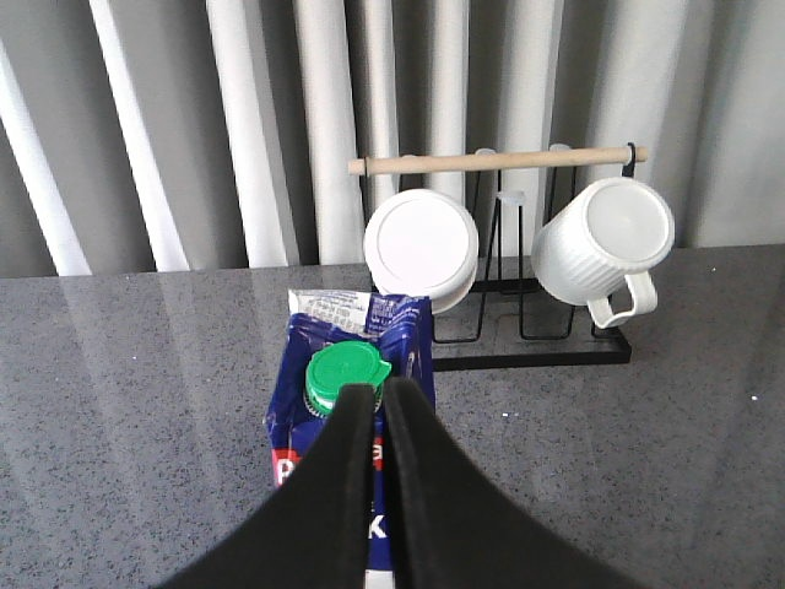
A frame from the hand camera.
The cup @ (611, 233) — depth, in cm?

around 43.7 cm

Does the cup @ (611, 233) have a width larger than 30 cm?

no

